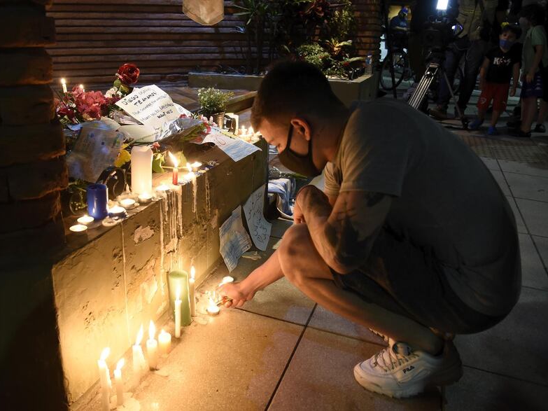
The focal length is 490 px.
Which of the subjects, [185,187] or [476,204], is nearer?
[476,204]

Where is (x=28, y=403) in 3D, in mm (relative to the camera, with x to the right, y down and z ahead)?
(-876, 706, 1732)

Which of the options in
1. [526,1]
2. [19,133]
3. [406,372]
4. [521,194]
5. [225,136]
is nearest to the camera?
[19,133]

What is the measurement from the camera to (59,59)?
713 cm

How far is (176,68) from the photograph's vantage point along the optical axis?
312 inches

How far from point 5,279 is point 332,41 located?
752cm

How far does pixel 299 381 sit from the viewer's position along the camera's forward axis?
2.19 metres

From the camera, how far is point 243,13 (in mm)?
7257

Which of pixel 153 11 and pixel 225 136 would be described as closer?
pixel 225 136

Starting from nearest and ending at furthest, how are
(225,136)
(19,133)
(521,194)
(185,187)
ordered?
(19,133), (185,187), (225,136), (521,194)

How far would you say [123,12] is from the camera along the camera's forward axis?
7342mm

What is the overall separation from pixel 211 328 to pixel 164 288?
319 millimetres

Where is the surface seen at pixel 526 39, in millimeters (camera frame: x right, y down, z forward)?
(3893, -2556, 7491)

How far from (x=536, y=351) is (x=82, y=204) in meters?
2.34

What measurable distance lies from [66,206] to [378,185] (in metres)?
1.36

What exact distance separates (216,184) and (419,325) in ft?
4.72

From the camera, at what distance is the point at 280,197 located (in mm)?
4070

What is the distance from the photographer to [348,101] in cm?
743

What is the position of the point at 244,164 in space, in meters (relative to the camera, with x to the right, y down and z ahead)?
(-0.20, -0.28, 3.30)

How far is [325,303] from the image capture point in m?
2.11

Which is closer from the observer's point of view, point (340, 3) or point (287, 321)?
point (287, 321)

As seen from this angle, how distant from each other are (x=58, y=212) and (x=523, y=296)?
8.87 ft

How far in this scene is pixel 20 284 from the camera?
160cm
